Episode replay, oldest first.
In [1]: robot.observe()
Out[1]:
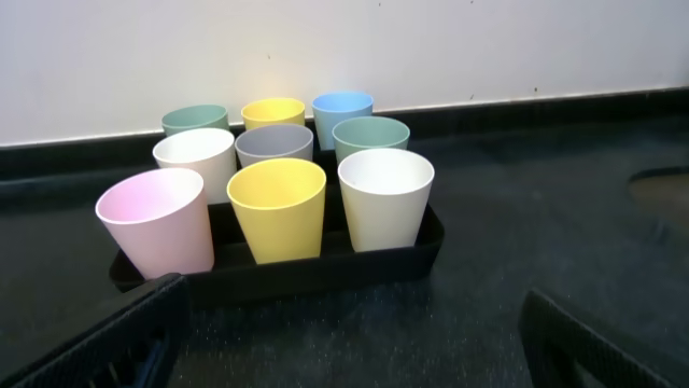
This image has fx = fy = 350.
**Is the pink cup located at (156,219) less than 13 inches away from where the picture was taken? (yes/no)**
yes

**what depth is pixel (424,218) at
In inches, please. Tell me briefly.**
I'd estimate 11.9 inches.

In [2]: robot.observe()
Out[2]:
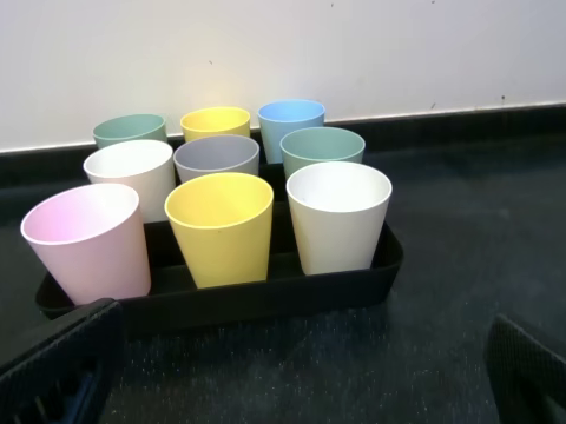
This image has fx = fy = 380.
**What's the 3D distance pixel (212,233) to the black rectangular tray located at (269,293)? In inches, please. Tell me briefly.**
About 2.4 inches apart.

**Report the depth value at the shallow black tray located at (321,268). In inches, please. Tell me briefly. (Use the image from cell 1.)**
Around 10.4 inches.

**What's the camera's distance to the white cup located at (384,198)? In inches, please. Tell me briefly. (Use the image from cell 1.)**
I'd say 9.7 inches.

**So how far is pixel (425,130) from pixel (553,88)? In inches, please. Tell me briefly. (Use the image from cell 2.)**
approx 7.6 inches

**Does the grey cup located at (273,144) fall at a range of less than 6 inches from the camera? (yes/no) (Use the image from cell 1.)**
no

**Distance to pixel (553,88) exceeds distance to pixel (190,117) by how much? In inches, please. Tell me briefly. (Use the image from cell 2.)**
Estimated 4.1 inches.

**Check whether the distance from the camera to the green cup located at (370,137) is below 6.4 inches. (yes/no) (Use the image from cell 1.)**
no

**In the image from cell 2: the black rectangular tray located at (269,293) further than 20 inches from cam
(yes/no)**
no

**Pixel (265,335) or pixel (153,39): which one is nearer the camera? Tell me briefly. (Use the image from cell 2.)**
Pixel (265,335) is in front.

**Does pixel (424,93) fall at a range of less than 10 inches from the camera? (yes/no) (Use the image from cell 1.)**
no

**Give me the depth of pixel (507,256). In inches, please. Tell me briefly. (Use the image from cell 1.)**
12.3 inches, roughly.

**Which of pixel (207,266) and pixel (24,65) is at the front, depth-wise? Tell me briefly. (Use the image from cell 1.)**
Pixel (207,266) is closer to the camera.

